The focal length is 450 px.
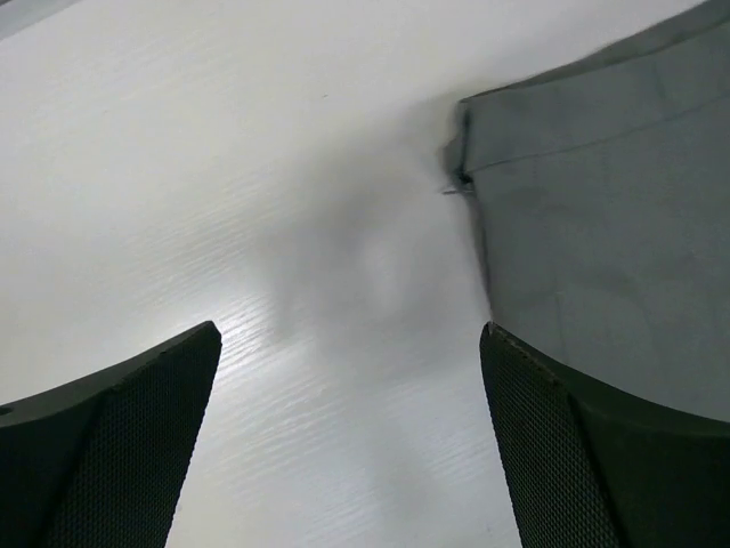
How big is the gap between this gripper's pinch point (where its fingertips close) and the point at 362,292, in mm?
120

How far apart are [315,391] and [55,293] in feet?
0.53

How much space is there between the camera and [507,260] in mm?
273

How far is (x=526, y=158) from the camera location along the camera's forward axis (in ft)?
0.88

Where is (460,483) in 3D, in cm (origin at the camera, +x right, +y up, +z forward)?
(6.0, -12.9, 28.1)

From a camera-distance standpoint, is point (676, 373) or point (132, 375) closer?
point (132, 375)

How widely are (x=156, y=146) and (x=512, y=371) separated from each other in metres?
0.23

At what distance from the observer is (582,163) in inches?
10.70

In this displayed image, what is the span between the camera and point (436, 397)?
0.28 m

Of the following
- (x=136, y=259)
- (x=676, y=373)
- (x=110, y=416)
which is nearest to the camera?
(x=110, y=416)

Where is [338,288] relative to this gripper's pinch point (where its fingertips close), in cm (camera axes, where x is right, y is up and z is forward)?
(-1.0, 1.1, 11.8)

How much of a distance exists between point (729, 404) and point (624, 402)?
284mm

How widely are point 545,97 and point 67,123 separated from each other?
279 mm

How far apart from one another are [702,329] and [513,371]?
246 millimetres

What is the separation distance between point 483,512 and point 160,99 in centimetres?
31.7

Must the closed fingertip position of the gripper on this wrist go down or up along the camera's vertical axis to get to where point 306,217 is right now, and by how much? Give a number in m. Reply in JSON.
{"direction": "up", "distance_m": 0.052}

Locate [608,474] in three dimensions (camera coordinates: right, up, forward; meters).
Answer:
(0.038, -0.030, 0.069)

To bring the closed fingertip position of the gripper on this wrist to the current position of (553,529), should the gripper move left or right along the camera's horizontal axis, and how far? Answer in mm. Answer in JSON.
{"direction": "right", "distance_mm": 44}

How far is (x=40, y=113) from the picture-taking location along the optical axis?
0.822 ft

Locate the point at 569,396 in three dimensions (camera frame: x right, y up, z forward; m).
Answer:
(0.039, -0.022, 0.084)

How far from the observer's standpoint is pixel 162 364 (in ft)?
0.35

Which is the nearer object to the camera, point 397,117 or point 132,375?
point 132,375

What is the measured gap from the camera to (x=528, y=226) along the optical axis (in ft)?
0.89

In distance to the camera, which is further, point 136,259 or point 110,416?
point 136,259

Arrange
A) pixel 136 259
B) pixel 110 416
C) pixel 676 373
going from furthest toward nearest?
pixel 676 373, pixel 136 259, pixel 110 416

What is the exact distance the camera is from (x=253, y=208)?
0.858ft

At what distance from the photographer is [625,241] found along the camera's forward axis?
0.907 ft
